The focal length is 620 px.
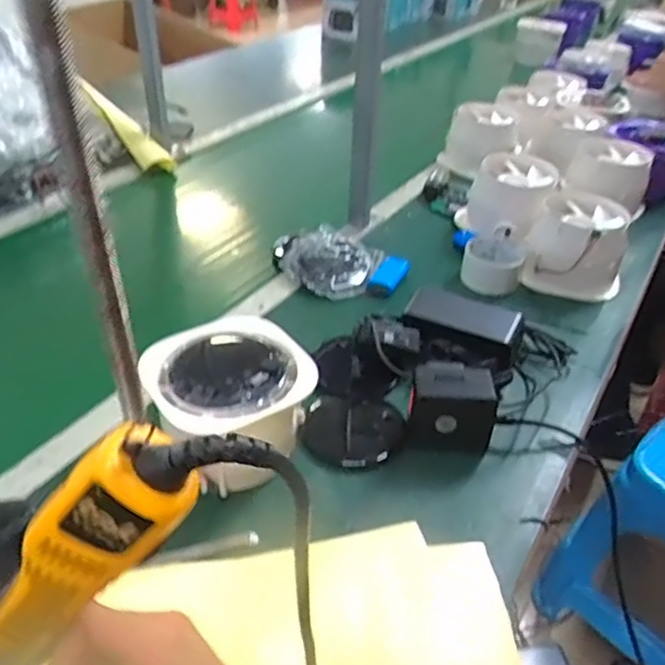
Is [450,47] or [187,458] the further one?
[450,47]

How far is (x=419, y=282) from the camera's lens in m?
0.85

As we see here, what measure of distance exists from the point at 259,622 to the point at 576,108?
1.08 metres

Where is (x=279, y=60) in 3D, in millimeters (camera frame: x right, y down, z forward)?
(-196, -1004, 2284)

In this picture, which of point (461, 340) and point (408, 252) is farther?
point (408, 252)

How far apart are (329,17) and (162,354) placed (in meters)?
1.80

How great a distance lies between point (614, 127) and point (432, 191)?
35.5 centimetres

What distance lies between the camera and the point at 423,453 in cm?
60.4

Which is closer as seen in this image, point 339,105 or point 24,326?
point 24,326

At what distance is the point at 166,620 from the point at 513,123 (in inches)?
41.90

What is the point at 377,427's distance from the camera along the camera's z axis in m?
0.62

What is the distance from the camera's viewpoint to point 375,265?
0.87 m

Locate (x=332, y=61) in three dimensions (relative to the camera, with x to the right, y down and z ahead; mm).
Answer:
(-2, -942, 2151)

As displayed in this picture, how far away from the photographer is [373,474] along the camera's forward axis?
58.9 cm

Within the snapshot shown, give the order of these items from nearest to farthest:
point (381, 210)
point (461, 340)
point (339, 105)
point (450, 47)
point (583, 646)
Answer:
point (461, 340), point (381, 210), point (583, 646), point (339, 105), point (450, 47)

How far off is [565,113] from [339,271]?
636 mm

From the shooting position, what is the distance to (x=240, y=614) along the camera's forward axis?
0.50 metres

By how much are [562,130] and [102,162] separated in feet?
2.80

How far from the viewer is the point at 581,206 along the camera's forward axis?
85.6 centimetres

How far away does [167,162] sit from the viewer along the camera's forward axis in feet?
3.65

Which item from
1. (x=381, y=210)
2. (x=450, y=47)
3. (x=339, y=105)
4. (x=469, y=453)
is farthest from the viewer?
(x=450, y=47)

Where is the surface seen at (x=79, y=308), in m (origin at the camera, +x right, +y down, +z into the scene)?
(-0.411, -0.038, 1.006)

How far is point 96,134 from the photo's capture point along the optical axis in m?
1.17
